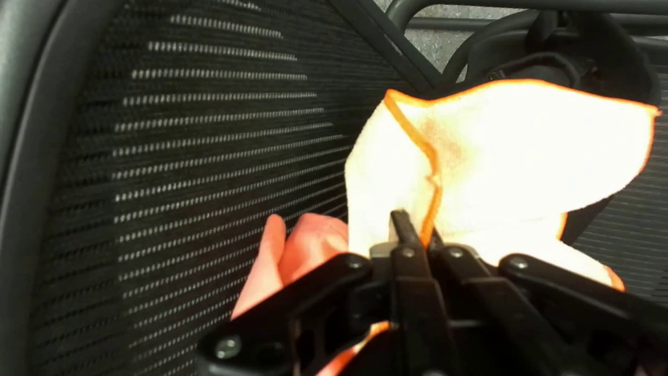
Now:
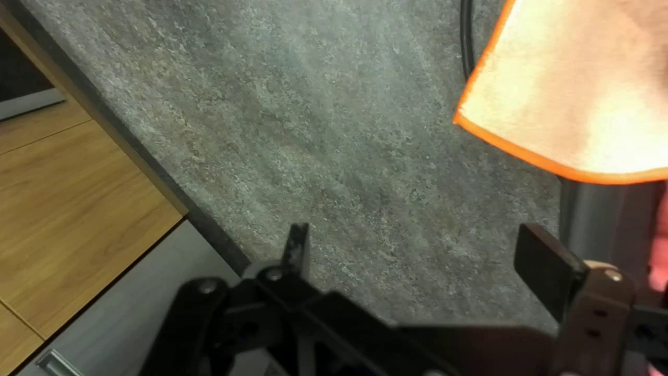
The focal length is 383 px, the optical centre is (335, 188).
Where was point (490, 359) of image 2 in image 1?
on the gripper
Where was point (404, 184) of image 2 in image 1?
hidden
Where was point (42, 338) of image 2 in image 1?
out of view
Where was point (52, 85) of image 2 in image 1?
out of view
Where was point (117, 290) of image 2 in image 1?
out of view
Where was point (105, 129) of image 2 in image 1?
out of view
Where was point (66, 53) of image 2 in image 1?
out of view
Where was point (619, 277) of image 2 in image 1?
on the gripper
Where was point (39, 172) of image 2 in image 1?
out of view
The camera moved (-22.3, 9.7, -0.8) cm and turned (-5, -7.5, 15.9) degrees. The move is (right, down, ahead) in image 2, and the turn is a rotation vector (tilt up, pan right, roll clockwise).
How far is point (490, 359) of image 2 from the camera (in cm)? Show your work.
In image 1: it moves with the camera, so can't triangulate
Depth ≈ 8.5 cm
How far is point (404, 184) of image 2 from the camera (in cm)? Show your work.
In image 1: hidden, so can't triangulate
Depth ≈ 129.8 cm
